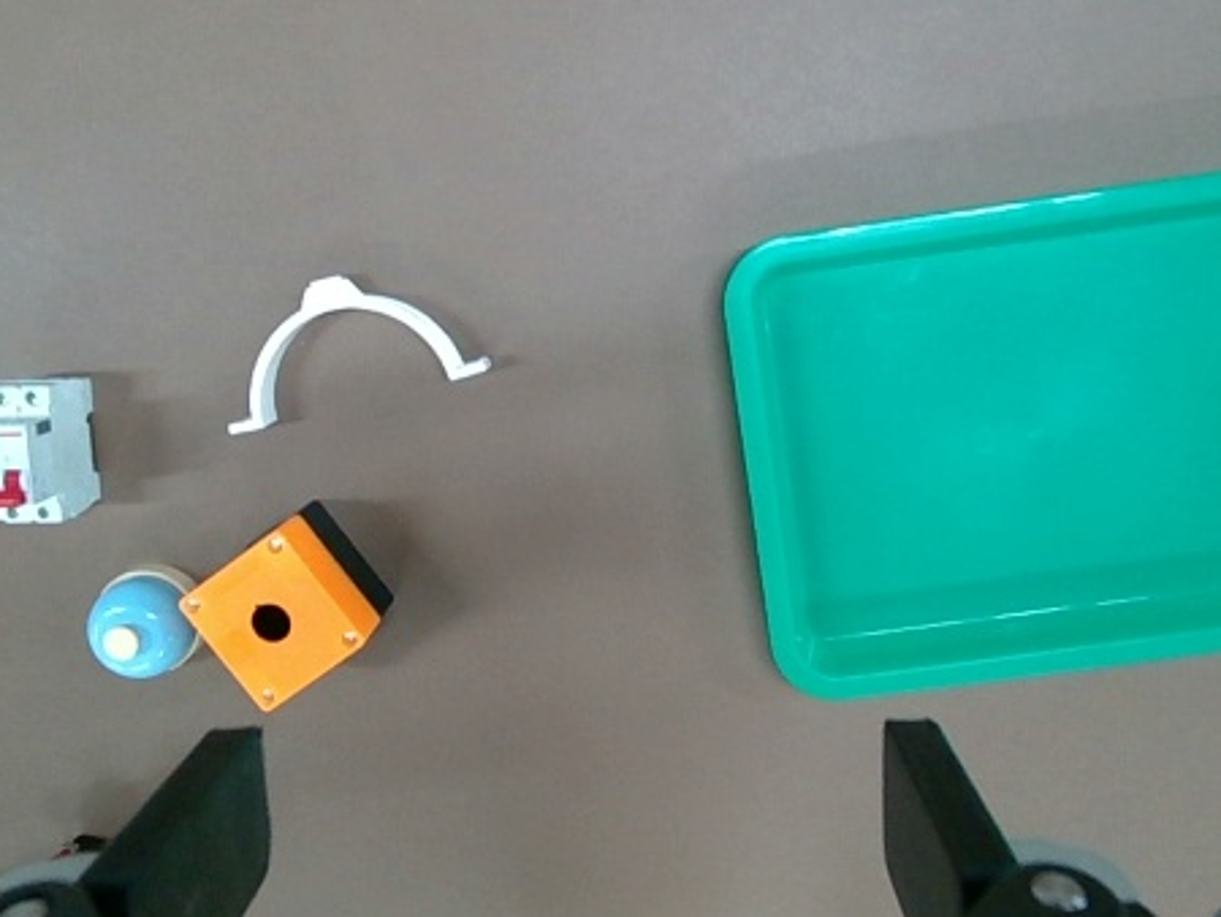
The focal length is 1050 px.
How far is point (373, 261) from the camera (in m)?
0.59
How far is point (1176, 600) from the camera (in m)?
0.59
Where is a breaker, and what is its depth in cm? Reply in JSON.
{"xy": [31, 449], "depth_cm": 54.4}
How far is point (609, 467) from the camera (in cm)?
60.3
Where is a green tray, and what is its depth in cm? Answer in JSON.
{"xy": [1056, 430], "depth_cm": 59.0}
